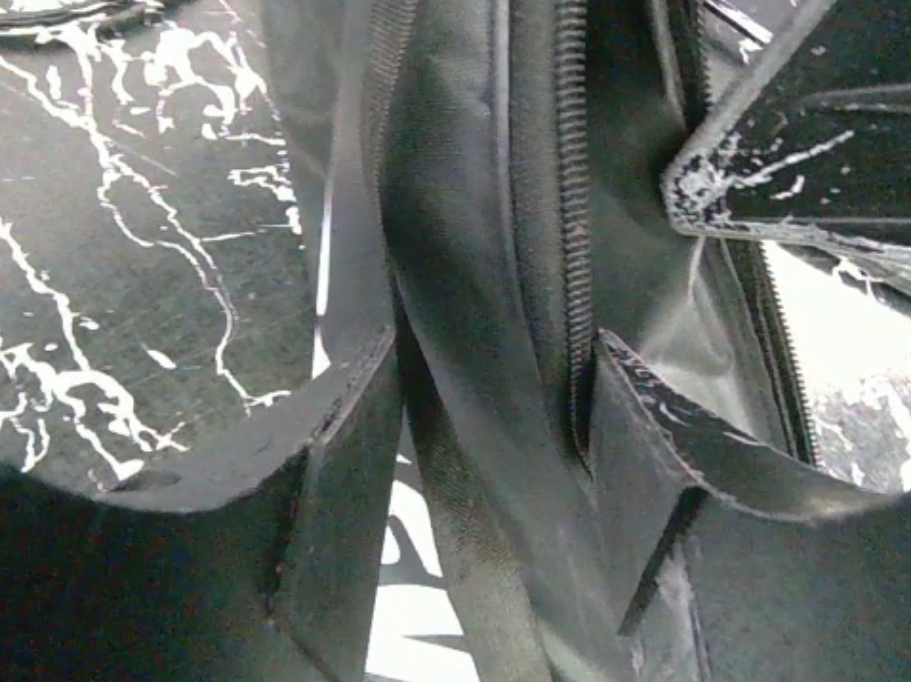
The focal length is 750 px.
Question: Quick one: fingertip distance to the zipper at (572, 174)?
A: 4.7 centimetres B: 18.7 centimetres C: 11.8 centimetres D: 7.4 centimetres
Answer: A: 4.7 centimetres

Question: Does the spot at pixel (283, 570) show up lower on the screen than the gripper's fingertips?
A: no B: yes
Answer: B: yes

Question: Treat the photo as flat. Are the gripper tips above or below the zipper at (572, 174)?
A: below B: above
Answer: A: below

